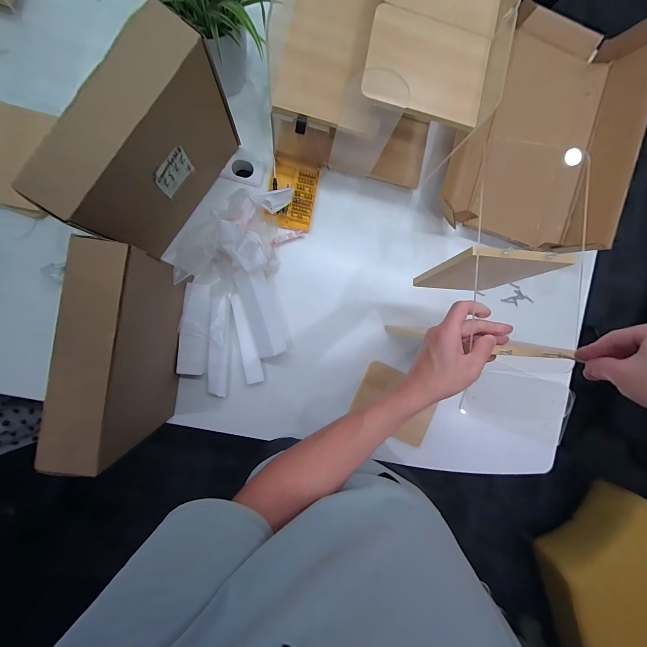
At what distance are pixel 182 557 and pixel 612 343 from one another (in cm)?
46.5

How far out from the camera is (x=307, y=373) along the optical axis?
709mm

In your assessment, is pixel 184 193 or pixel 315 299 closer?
pixel 184 193

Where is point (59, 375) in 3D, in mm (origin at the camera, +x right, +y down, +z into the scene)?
(-364, 71, 402)

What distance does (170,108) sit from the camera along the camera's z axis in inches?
18.64

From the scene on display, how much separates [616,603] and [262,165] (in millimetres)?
2087

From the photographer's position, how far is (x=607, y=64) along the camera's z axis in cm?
74.2

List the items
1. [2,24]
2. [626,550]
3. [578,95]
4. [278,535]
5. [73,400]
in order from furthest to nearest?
[626,550]
[578,95]
[2,24]
[73,400]
[278,535]

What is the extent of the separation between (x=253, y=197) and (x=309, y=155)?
16.5cm

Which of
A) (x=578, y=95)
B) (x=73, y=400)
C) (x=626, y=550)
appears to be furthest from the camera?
(x=626, y=550)

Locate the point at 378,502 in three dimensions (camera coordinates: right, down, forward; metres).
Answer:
(0.067, 0.216, 0.352)

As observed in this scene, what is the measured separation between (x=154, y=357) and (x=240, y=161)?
18.63 inches

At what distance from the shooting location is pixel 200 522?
0.288 metres

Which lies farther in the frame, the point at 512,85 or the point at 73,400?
the point at 512,85

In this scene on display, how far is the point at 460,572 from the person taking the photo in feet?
1.009

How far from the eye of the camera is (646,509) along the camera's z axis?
1.212 meters

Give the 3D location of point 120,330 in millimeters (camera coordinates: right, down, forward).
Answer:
(-284, 9, 407)

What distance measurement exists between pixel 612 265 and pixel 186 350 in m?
2.128

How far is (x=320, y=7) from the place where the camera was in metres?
0.533

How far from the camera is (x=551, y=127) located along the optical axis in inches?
31.23

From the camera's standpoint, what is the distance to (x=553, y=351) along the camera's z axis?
1.251 ft

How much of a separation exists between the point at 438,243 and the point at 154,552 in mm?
765

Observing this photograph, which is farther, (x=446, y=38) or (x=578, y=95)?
(x=578, y=95)
